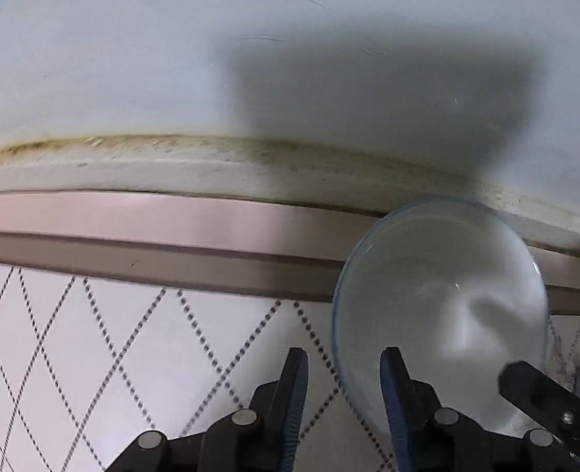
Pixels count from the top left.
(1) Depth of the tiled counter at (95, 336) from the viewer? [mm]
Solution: It's roughly 178 millimeters from the lens.
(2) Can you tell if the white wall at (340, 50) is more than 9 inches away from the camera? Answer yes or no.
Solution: No
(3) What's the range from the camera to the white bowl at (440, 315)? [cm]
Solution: It's 18.7 centimeters away.
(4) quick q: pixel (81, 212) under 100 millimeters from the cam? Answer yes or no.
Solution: No
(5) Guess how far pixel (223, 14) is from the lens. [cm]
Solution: Its depth is about 10.7 centimeters.
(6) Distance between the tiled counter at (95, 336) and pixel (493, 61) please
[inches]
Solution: 10.6 inches or so.
